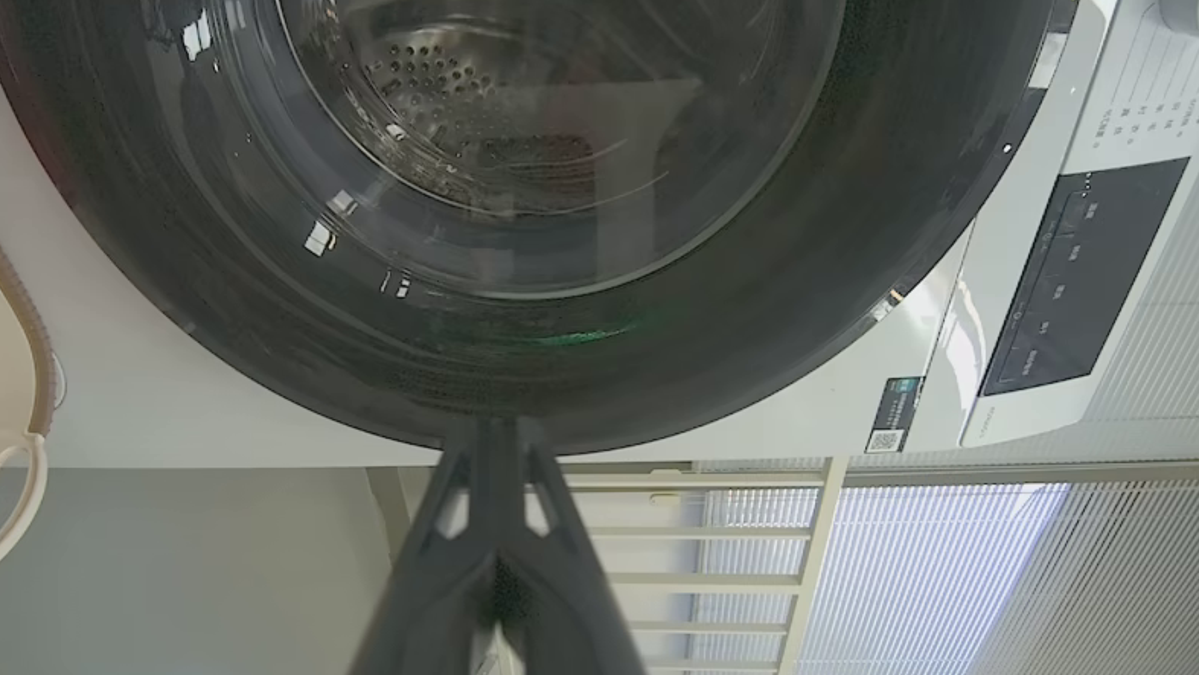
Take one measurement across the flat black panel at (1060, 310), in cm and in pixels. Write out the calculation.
Real span ≈ 15.2 cm
Opposite edges: (1026, 388), (1124, 167)
Span in the image = √((1124 − 1026)² + (388 − 167)²) = 242 px
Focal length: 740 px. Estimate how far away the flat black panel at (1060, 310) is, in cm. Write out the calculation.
Depth = focal length × real span ÷ span in the image = 740 × 15.2 ÷ 242 = 46.5 cm
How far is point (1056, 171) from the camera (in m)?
0.405
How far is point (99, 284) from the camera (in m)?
0.471
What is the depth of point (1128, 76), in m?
0.375
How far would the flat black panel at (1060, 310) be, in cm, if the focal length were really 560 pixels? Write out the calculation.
Depth = focal length × real span ÷ span in the image = 560 × 15.2 ÷ 242 = 35.2 cm
